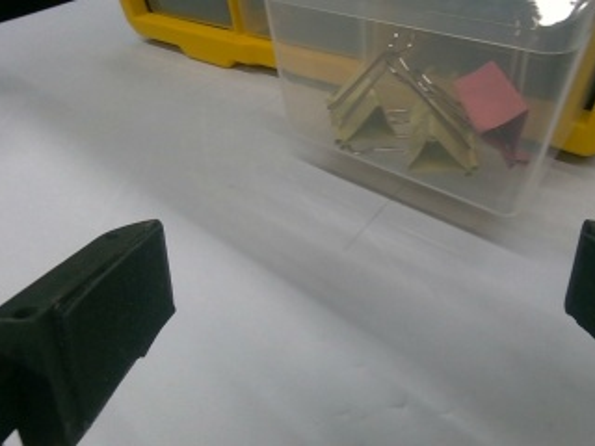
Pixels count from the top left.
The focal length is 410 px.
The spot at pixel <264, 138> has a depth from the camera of 247 millimeters.
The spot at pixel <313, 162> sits 224 millimeters from the camera.
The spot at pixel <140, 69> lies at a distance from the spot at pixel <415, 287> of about 296 millimeters.
